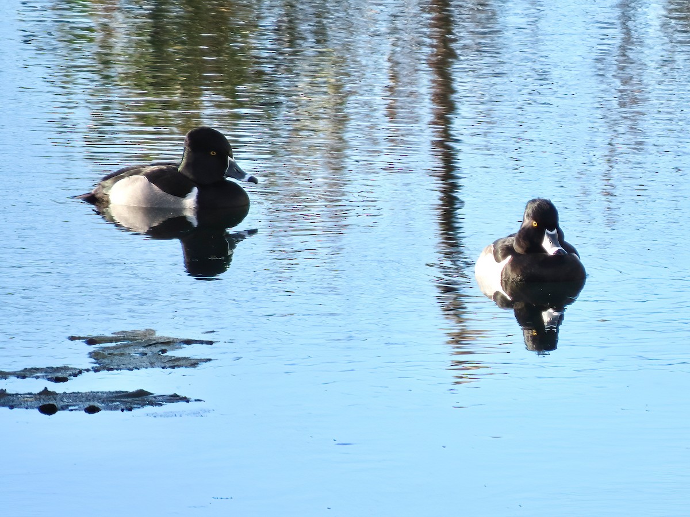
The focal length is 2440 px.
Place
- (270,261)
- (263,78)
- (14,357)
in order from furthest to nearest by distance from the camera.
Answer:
(263,78), (270,261), (14,357)

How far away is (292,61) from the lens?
4609 centimetres

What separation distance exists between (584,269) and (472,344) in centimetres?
429

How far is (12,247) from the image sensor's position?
23.8 metres

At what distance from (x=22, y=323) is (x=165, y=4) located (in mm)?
44221

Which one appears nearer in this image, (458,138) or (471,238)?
(471,238)

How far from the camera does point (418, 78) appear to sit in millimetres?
43000

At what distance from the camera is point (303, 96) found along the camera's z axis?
130ft

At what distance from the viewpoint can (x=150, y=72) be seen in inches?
1713

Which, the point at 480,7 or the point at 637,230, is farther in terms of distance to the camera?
the point at 480,7

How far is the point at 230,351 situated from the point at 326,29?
36.4 m

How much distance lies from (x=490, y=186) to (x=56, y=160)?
590cm

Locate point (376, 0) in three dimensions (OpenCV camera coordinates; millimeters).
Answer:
(835, -6868, 65062)

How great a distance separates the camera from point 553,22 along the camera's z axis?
56000mm

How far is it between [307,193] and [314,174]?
5.82 ft

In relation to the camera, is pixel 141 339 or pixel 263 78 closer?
pixel 141 339

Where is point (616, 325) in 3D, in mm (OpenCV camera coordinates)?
(2238, 557, 20125)

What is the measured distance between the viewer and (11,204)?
89.1ft

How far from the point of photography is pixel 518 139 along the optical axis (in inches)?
1342

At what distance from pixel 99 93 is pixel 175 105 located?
194 centimetres

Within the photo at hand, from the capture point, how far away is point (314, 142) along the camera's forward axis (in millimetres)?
33531

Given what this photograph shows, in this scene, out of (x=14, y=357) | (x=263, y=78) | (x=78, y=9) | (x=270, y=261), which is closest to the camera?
(x=14, y=357)

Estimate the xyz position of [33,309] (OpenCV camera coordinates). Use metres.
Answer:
(-2.53, 0.41, 19.86)
